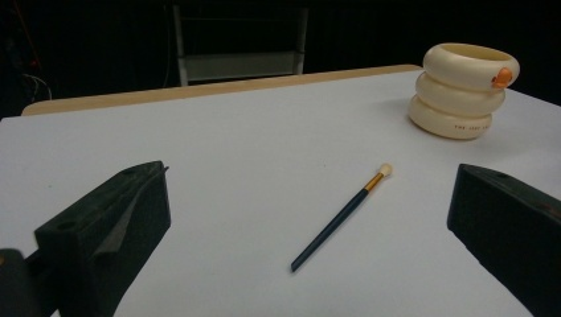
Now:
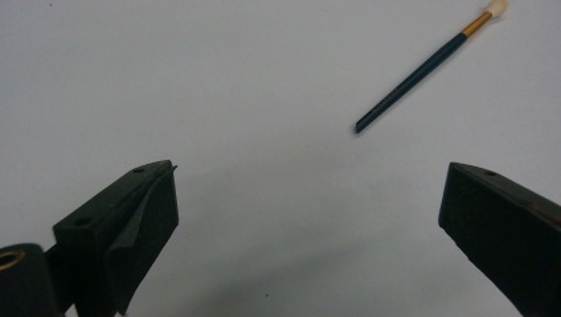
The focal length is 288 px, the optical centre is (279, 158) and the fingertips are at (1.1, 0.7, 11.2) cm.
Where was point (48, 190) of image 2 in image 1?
out of view
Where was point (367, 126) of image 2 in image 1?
[300, 265]
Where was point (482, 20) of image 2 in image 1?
[377, 178]
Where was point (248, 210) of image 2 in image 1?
out of view
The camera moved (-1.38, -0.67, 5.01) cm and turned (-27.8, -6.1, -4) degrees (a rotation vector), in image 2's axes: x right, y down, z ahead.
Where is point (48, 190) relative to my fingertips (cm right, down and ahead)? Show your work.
In image 1: out of view, so can't triangulate
Estimated depth ≈ 13.4 cm
Right of the camera ≈ -10.9 cm
Down from the camera ≈ 1.5 cm
From the fingertips = (right, down, depth) − fingertips = (-10.9, 1.5, 13.4) − (1.1, 0.7, 11.2) = (-12.0, 0.8, 2.2) cm
Is that point where the fingertips would close? no
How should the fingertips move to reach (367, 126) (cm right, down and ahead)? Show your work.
In image 1: (300, 265)
Lens distortion: small
With the camera's turn undone = (300, 265) rotated by (27.8, 6.1, 4) degrees = (327, 123)
Disparity in x = 327 − 367 = -40 px
Pixels from centre = 327 − 279 = 48 px
Depth = (focal length × move right − pixels from centre × move ahead) ÷ disparity = (288 × (-1.38) − 48 × 5.01) ÷ (-40) = (-397.44 − 240.48) ÷ (-40) = -637.92 ÷ (-40) = 15.9 cm
Right of the camera = (x − centre x) × depth ÷ focal length = (367 − 279) × 15.9 ÷ 288 = 4.9 cm
Down from the camera = (y − centre y) × depth ÷ focal length = (126 − 158) × 15.9 ÷ 288 = -1.8 cm
From the fingertips = (right, down, depth) − fingertips = (4.9, -1.8, 15.9) − (1.1, 0.7, 11.2) = (3.8, -2.5, 4.7) cm
Is that point where the fingertips would close? no
